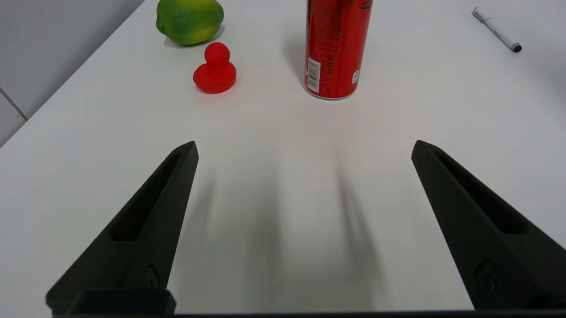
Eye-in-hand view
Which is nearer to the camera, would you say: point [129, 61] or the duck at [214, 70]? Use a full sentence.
Between point [129, 61] and the duck at [214, 70], the one closer to the camera is the duck at [214, 70].
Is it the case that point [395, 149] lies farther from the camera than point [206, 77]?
No
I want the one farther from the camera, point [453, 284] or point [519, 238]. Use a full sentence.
Seen from the camera, of point [453, 284] and point [519, 238] the further one is point [453, 284].
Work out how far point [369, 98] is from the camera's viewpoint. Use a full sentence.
The camera is separated from point [369, 98] by 30.1 cm.
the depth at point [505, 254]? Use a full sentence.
From where the picture was taken, point [505, 254] is about 7.0 cm away.
